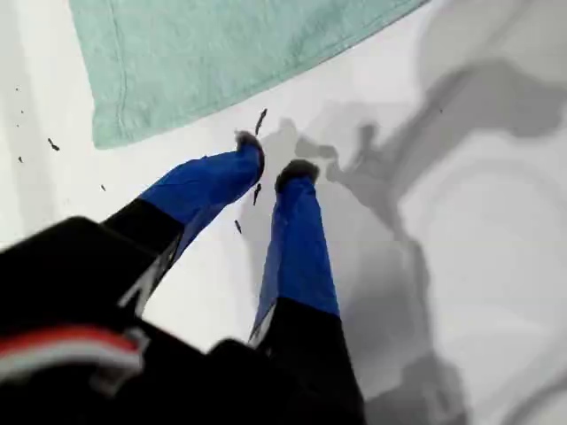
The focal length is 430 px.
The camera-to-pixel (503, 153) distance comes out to 14 cm.
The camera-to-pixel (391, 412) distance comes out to 18 cm.
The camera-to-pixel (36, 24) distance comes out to 24 cm.
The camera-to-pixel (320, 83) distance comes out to 16 cm.
